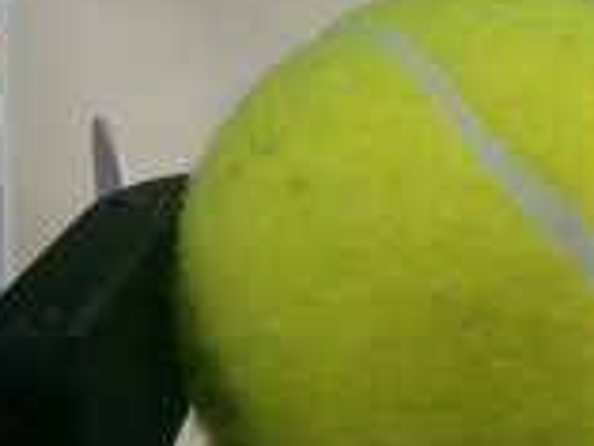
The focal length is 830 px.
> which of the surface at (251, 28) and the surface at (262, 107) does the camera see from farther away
the surface at (251, 28)
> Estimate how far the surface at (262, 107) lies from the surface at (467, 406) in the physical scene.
3.6 centimetres
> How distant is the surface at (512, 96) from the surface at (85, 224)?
4.9 centimetres
